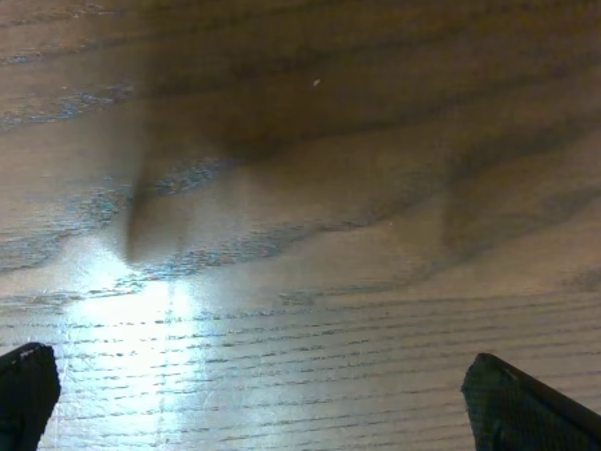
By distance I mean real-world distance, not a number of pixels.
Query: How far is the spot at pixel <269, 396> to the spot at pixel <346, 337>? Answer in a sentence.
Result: A straight line from the spot at pixel <269, 396> to the spot at pixel <346, 337> would be 3.1 cm long.
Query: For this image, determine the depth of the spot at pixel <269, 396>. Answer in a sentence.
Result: The camera depth at the spot at pixel <269, 396> is 13.6 cm.
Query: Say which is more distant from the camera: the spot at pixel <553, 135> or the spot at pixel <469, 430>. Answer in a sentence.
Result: Between the spot at pixel <553, 135> and the spot at pixel <469, 430>, the one lying at greater depth is the spot at pixel <469, 430>.
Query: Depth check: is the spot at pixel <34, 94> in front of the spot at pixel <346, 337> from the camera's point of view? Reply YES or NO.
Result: YES.
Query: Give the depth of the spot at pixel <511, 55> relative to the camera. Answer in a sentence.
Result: The distance between the lens and the spot at pixel <511, 55> is 11.3 cm.
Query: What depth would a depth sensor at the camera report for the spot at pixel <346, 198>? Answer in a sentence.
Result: The estimated depth of the spot at pixel <346, 198> from the camera is 12.0 cm.
